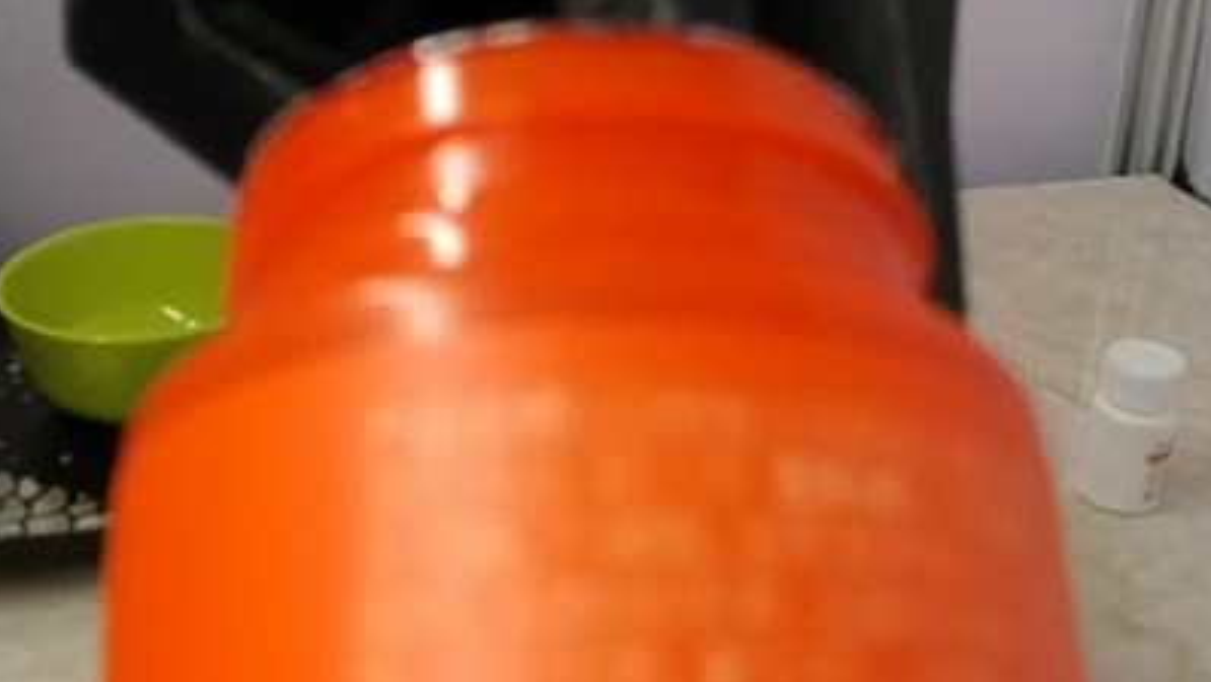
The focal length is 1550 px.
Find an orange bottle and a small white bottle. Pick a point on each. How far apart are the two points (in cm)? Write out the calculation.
Orange bottle: pixel (597, 662), depth ≈ 5.6 cm
Small white bottle: pixel (1145, 372), depth ≈ 53.3 cm
Gap in the image plane ≈ 19.6 cm
Depth gap = 53.3 - 5.6 = 47.7 cm
Distance = sqrt(gap in the image plane^2 + depth gap^2) = sqrt(19.6^2 + 47.7^2) = 51.6 cm
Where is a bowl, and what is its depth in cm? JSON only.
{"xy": [104, 302], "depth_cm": 61.2}
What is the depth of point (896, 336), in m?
0.07
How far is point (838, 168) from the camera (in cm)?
7.9
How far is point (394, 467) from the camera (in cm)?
6.0
